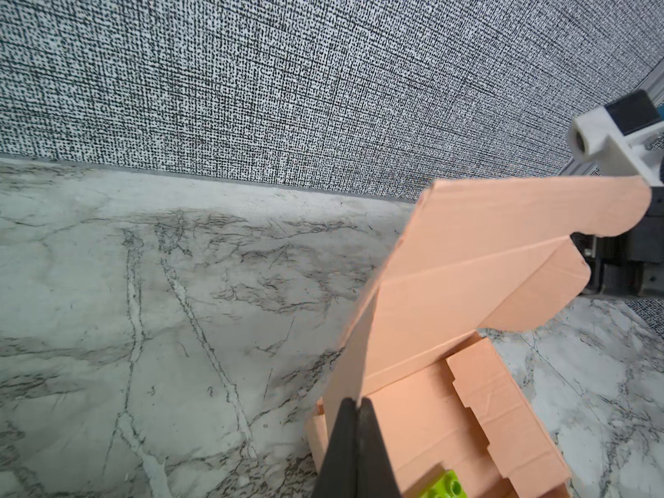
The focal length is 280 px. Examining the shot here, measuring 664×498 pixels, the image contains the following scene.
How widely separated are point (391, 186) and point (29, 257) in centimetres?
43.9

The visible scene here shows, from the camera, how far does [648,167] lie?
190mm

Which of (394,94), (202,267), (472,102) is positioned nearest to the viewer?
(202,267)

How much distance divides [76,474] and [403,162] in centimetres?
47.8

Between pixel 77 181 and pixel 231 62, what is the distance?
189mm

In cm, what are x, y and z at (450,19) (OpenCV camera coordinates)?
(15.1, -27.2, 34.8)

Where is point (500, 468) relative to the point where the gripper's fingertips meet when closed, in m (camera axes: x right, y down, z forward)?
(0.102, 0.079, 0.075)

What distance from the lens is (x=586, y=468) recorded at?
238mm

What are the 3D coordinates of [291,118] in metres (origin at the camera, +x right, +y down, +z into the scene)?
(-0.052, -0.159, 0.374)

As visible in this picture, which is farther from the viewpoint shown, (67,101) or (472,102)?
(472,102)

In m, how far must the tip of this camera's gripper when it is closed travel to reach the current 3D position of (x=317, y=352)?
0.152

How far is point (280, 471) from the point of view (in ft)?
0.584

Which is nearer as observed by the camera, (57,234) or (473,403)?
(473,403)

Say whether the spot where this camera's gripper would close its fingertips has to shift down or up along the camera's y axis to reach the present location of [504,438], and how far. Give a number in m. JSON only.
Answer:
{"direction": "down", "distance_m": 0.065}

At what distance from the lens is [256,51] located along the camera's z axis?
319 mm

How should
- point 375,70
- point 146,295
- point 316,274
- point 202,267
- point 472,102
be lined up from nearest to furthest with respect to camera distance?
point 146,295
point 202,267
point 316,274
point 375,70
point 472,102

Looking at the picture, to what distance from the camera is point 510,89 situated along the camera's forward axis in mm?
441

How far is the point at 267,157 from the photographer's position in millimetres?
397

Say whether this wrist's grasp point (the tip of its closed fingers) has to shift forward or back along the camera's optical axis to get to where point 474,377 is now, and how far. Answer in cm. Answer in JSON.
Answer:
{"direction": "forward", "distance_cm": 9.5}

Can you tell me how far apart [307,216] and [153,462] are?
10.22 inches

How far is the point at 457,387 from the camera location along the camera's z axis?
0.187 m

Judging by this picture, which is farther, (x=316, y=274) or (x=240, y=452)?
(x=316, y=274)

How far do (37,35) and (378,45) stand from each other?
32.9 cm

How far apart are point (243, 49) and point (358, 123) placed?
166 millimetres

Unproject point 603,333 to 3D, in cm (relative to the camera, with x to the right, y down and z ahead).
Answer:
(42.5, 12.3, 39.9)

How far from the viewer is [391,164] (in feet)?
1.529

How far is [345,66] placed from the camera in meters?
0.352
